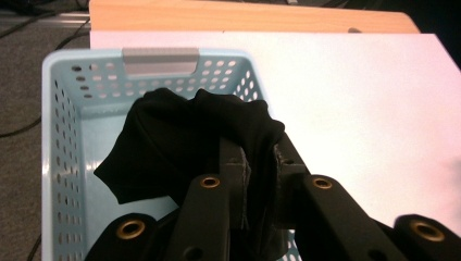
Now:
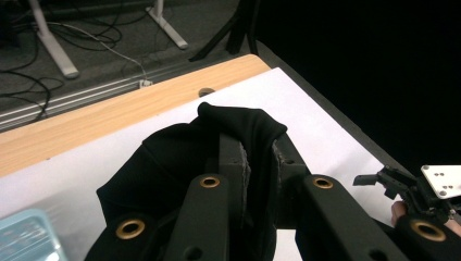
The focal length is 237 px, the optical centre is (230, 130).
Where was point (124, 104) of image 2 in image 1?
[282, 14]
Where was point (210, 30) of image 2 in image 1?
out of view
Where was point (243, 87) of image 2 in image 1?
[394, 39]
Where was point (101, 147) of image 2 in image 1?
[264, 40]
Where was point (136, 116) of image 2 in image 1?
[292, 28]
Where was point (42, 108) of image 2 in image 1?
hidden
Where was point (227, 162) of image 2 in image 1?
on the gripper
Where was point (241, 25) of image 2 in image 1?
out of view
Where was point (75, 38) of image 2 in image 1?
out of view
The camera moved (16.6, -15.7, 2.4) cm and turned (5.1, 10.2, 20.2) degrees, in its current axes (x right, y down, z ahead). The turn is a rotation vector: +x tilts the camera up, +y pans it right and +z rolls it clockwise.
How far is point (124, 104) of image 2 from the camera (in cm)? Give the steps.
Same point in image 1: (282, 14)
Lens distortion: small
Without the rotation = (282, 14) rotated by (-5.1, -10.2, -20.2) degrees = (201, 37)
Parallax in x = 201 - 124 = 77 px
Pixels from centre = 201 - 230 = -29 px
Depth = (focal length × move right - pixels from centre × move ahead) / parallax = (237 × 16.6 - (-29) × 2.4) / 77 = (3934.2 - (-69.6)) / 77 = 4003.8 / 77 = 52.0 cm
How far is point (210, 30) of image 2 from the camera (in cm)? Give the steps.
Same point in image 1: out of view, so can't triangulate
Depth ≈ 187.2 cm
